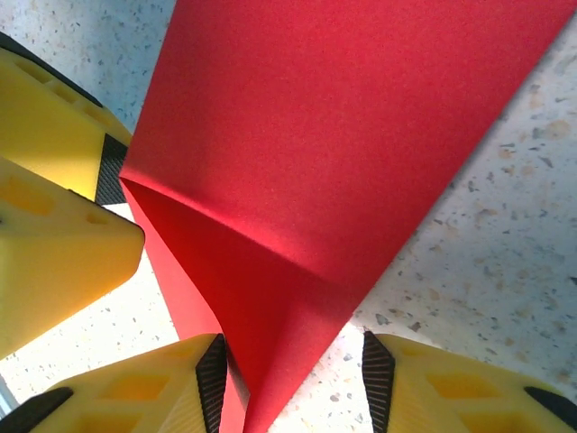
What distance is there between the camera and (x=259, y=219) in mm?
114

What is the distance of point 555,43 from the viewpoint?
80 mm

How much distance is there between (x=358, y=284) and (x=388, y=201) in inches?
1.07

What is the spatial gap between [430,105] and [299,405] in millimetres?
108

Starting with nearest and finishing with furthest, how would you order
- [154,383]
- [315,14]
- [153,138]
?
[154,383] < [315,14] < [153,138]

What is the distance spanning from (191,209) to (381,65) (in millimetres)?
75

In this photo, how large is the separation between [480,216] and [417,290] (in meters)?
0.027

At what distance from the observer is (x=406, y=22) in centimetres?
8.9

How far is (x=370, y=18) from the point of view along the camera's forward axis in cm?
9.2

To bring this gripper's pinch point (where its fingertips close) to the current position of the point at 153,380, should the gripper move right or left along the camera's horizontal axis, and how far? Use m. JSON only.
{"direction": "left", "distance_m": 0.029}

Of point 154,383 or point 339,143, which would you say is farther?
point 339,143

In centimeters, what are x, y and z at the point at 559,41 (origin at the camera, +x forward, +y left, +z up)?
(7.9, -6.1, 4.0)

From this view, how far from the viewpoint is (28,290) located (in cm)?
7.0

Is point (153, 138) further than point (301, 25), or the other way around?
point (153, 138)

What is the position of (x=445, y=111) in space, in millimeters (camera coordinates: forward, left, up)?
(90, -40, 28)

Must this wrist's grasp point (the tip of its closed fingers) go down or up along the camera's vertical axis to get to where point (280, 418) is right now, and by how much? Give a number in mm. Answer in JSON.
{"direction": "down", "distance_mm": 40}

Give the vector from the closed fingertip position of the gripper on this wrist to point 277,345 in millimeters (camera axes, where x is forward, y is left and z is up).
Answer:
(28, 6, -9)

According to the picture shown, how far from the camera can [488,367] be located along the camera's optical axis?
0.069 meters

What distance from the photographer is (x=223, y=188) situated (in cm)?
11.7

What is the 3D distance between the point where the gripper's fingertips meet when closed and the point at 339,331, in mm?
25

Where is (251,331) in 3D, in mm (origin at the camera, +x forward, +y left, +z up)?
(123, 13, -39)

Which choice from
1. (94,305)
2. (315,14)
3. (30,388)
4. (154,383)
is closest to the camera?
(154,383)

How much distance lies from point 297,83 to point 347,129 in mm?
20

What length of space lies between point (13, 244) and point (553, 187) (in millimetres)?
115

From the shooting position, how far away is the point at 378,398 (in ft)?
0.262

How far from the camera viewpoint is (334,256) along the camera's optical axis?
0.108 m

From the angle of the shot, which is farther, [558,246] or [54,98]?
[54,98]
